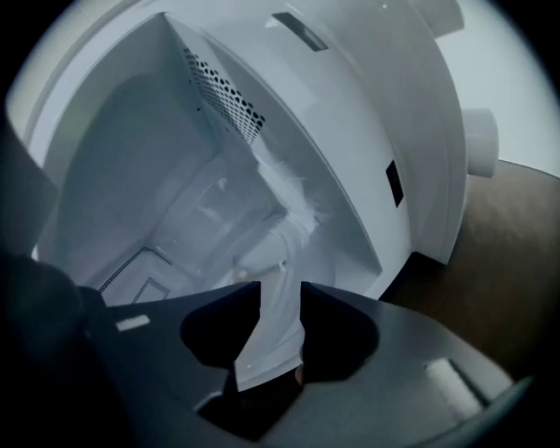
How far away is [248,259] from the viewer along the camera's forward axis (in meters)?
0.252

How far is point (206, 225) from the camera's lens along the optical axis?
288mm

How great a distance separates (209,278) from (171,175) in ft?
0.793

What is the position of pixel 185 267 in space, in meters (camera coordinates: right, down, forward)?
(-0.243, 0.125, 0.288)

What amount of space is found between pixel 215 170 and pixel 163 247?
0.750 ft

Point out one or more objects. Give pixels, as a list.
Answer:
- clear glass turntable plate [237,220]

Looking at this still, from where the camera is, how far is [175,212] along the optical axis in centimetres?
25.3

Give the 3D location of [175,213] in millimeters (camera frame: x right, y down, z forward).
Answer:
(-237, -13, 253)

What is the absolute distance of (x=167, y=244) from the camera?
10.36 inches

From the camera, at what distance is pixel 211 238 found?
0.987ft

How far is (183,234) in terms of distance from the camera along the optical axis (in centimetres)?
27.5

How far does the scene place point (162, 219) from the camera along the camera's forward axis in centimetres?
24.4

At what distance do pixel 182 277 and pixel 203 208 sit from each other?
18.5 centimetres

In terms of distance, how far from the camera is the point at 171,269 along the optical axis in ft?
0.853
